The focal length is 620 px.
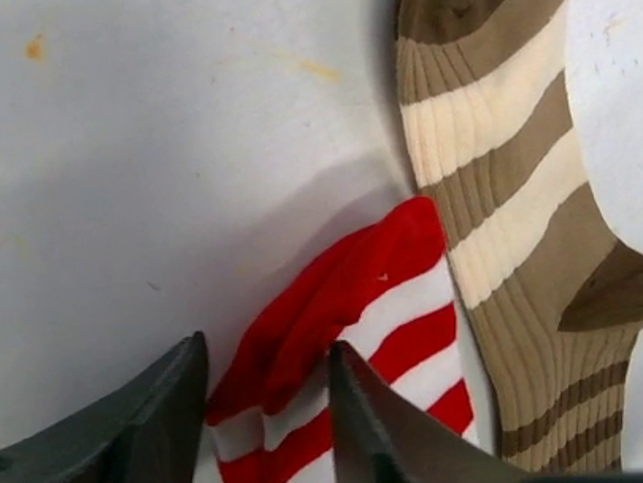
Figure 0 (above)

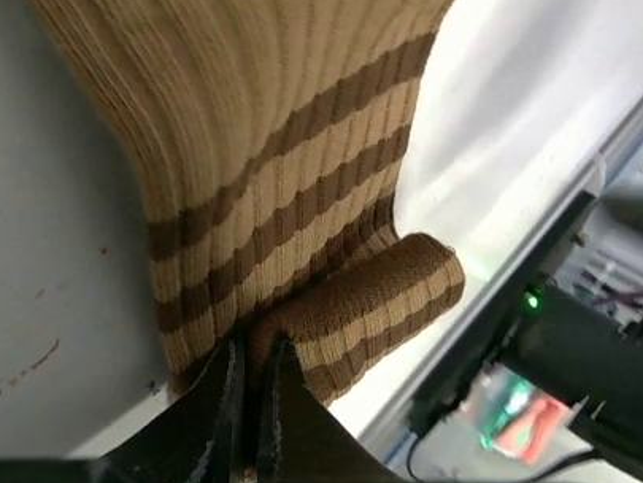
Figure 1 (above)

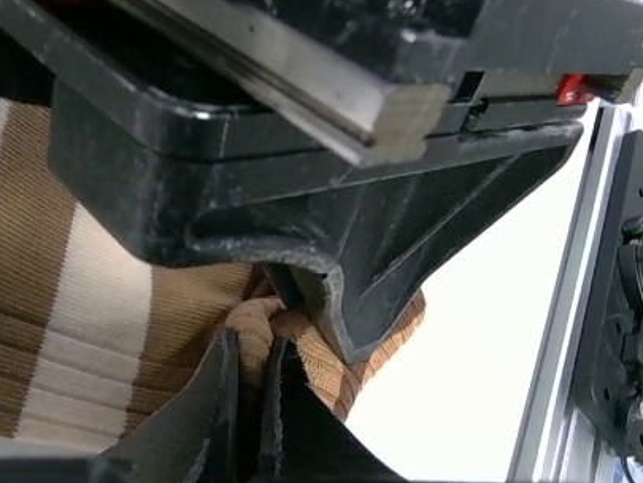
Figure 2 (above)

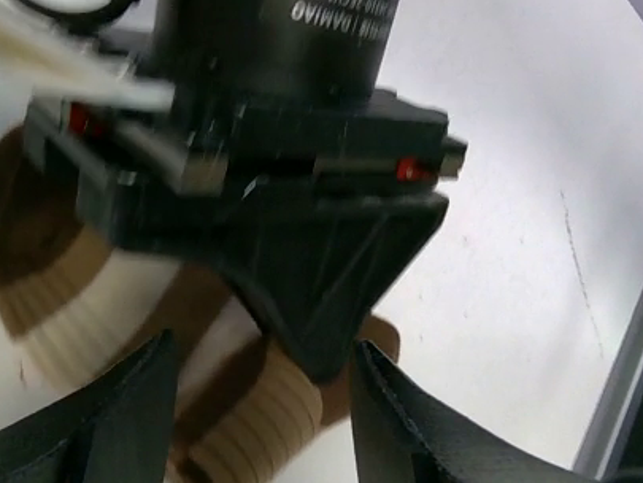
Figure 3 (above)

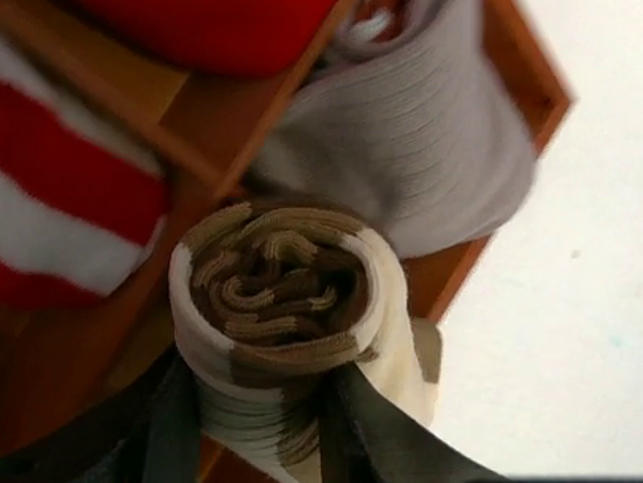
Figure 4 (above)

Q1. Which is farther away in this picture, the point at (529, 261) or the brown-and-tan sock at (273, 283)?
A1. point at (529, 261)

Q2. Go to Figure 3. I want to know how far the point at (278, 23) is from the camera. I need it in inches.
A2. 5.2

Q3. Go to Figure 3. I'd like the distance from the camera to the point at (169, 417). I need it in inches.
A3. 5.3

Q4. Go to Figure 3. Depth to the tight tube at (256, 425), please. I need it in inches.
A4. 7.6

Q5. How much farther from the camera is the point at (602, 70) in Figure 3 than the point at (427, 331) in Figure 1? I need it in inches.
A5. 5.5

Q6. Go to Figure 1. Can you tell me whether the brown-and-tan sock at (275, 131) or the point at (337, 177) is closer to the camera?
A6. brown-and-tan sock at (275, 131)

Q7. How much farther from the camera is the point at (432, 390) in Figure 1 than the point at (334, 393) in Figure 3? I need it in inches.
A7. 5.0

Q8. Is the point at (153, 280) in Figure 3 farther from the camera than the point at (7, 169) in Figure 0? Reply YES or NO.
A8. YES

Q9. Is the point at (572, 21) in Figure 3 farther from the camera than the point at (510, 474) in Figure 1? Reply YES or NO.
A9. NO

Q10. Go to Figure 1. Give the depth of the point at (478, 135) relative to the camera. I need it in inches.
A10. 8.6

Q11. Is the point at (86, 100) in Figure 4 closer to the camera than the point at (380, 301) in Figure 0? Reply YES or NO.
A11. YES

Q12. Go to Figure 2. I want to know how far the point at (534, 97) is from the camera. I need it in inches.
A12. 3.9

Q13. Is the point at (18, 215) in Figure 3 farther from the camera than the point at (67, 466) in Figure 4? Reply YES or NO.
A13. YES

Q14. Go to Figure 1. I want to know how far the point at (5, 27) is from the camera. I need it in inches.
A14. 2.8

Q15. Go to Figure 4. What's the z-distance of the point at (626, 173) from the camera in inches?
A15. 12.5

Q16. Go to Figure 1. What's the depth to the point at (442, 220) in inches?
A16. 9.2

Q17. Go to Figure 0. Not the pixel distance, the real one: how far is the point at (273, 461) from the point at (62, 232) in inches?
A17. 3.1

